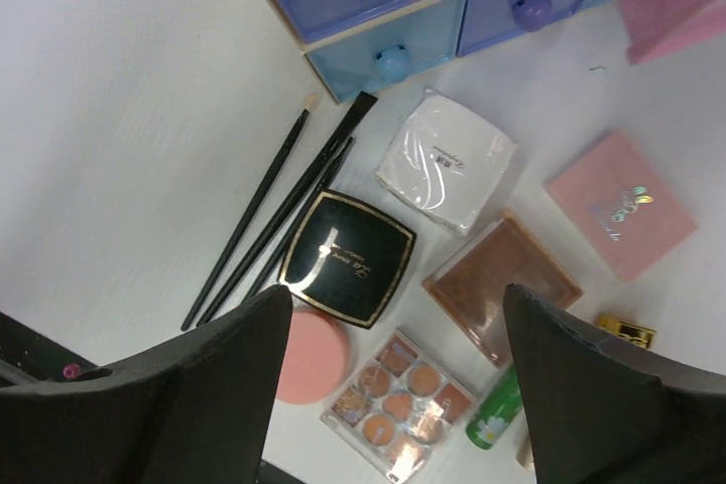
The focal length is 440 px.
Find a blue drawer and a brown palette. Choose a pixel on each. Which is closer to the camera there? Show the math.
Blue drawer: pixel (421, 32), depth ≈ 20.5 cm
Brown palette: pixel (397, 408), depth ≈ 25.9 cm
Depths: 20.5 < 25.9
Closer to the camera: blue drawer
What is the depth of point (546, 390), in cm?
10.8
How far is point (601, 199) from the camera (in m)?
0.248
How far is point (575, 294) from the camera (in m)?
0.252
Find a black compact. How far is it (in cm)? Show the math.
Position in the image: (347, 257)
Opposite edges: (296, 232), (397, 284)
Size in pixels = √((397 - 296)² + (284 - 232)²) = 114 px
Actual size ≈ 6.5 cm
Depth = focal length · actual size / size in pixels = 440 · 6.5 / 114 = 25.1 cm
